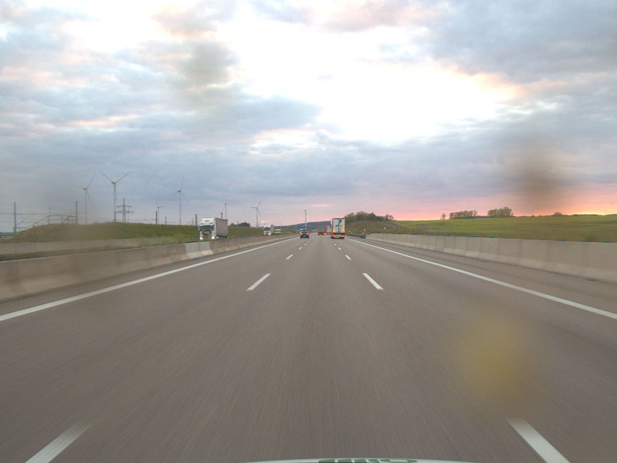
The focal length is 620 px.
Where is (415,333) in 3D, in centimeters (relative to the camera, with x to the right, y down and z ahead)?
(165, 149, 952)

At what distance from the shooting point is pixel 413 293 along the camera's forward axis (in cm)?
1577

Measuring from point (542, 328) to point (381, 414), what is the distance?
18.3 ft

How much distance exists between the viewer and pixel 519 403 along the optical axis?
5.63 meters

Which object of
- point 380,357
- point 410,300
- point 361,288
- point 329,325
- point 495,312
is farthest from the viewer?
point 361,288

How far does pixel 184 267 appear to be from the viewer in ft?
87.8

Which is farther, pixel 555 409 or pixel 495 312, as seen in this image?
pixel 495 312

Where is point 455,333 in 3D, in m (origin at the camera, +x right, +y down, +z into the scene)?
(2.26, 1.50, 9.49)

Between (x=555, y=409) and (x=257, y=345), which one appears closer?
(x=555, y=409)

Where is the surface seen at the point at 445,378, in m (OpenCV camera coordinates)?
(1.46, 1.50, 6.60)

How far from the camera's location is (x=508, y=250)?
2993 centimetres

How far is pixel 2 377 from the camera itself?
681 centimetres

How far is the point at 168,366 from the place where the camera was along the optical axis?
7227 millimetres

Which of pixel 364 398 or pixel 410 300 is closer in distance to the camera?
pixel 364 398

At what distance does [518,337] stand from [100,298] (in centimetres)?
984

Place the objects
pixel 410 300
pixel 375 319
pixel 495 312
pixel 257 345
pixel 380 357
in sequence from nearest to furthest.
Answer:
pixel 380 357 < pixel 257 345 < pixel 375 319 < pixel 495 312 < pixel 410 300

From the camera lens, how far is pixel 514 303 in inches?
527

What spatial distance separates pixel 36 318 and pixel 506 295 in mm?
10395

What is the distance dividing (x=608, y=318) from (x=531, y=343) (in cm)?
333

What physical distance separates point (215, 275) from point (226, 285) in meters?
4.12

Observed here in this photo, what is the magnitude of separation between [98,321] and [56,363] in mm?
3414

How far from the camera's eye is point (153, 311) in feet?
40.9

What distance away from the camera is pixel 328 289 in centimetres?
1667
